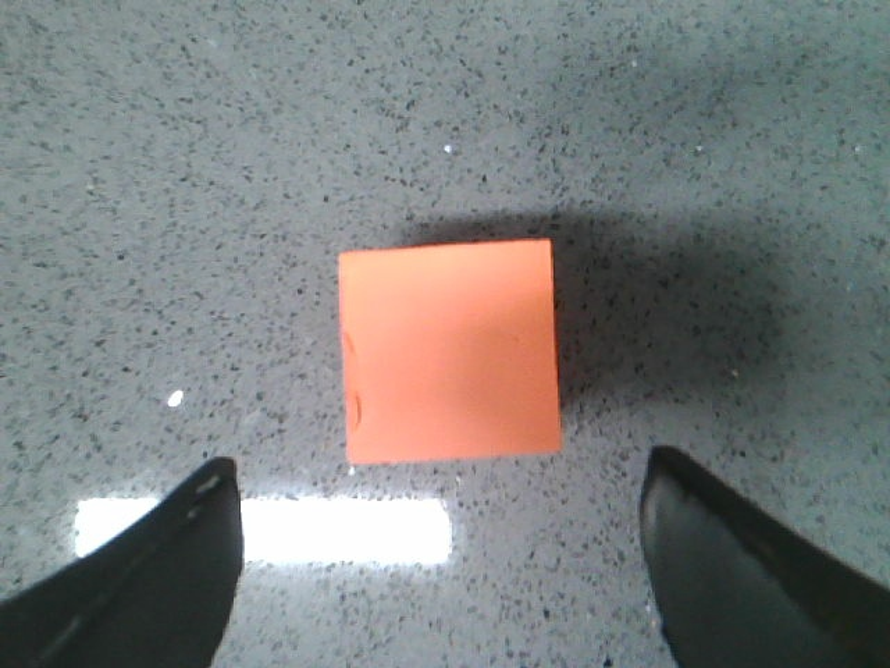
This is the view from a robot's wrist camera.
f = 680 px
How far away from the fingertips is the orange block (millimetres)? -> 82 millimetres
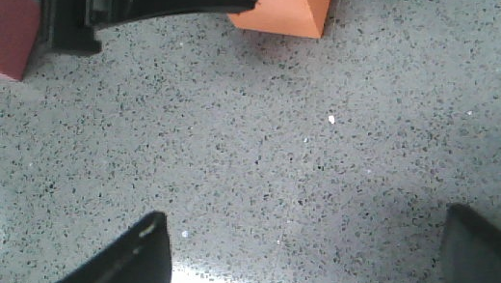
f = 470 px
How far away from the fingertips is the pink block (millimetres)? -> 322 millimetres
